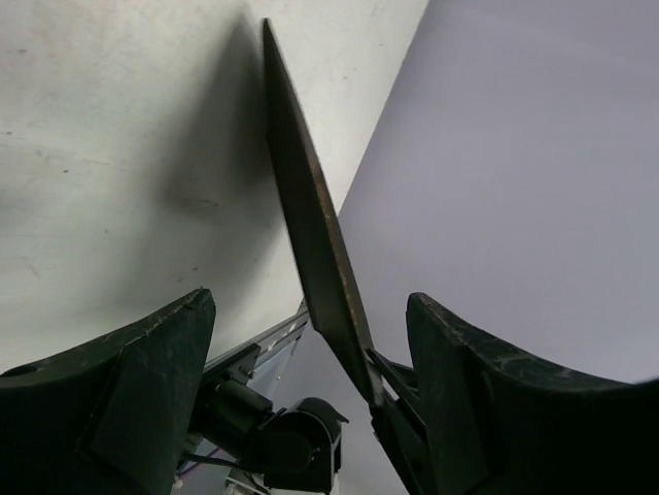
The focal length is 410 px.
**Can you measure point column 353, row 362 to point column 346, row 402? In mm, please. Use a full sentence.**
A straight line from point column 353, row 362 to point column 346, row 402 would be 463 mm long.

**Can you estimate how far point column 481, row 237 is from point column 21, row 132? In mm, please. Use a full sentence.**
Measured point to point, point column 21, row 132 and point column 481, row 237 are 571 mm apart.

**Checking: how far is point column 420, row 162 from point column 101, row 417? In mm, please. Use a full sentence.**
The distance separating point column 420, row 162 and point column 101, row 417 is roughly 589 mm.

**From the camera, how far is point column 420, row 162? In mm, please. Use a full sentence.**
The distance from the camera to point column 420, row 162 is 608 mm.

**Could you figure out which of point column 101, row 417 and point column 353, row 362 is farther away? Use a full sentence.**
As for point column 101, row 417 and point column 353, row 362, the farther away is point column 353, row 362.

